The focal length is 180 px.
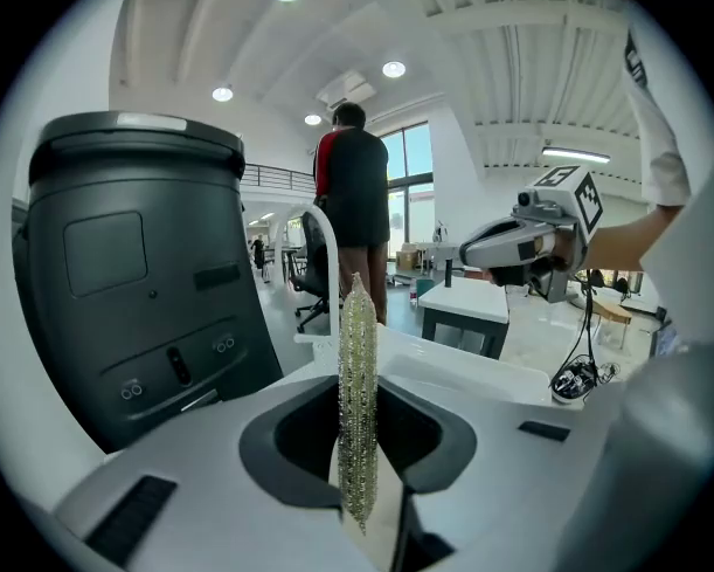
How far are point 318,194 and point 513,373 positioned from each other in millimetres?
1222

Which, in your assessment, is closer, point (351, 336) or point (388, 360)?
point (351, 336)

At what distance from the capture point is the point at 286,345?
1.46 meters

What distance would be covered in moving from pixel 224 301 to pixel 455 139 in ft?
18.36

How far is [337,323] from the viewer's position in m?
0.28

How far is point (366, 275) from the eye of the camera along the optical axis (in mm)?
1162

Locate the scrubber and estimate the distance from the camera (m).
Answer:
(357,339), 0.082 m

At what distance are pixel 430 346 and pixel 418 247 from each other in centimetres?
460.5

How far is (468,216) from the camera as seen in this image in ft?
12.34

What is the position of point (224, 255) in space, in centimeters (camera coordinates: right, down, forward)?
(-30.4, -7.1, 34.8)

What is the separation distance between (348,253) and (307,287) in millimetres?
531

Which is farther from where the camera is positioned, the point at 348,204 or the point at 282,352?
the point at 282,352

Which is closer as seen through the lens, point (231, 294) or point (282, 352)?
point (231, 294)

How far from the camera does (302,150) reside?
5211mm

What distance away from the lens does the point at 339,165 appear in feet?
2.85

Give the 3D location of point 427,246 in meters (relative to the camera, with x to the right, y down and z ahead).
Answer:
(1.837, -1.049, 4.371)

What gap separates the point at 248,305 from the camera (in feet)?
1.38

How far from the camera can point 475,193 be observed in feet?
11.62
